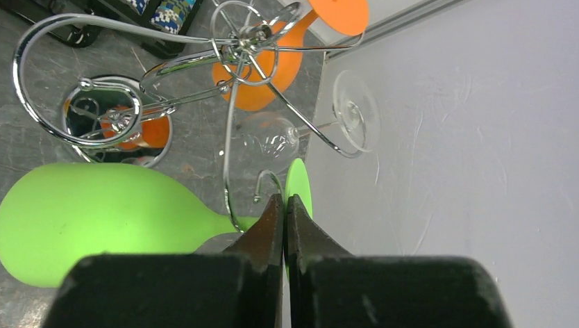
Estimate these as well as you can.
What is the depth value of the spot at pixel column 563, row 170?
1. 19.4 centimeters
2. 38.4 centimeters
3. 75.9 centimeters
2
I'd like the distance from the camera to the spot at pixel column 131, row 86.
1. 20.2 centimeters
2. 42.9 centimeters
2
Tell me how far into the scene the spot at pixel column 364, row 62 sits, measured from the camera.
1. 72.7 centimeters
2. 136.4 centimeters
1
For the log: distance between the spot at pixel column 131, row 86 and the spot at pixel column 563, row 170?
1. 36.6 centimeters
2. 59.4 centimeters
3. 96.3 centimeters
2
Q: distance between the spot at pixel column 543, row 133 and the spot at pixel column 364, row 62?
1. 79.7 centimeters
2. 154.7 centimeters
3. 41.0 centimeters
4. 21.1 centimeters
3
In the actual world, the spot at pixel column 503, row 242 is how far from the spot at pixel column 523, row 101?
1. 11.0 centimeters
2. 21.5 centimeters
2
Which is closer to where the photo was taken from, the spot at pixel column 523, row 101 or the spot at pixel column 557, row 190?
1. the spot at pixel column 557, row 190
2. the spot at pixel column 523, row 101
1
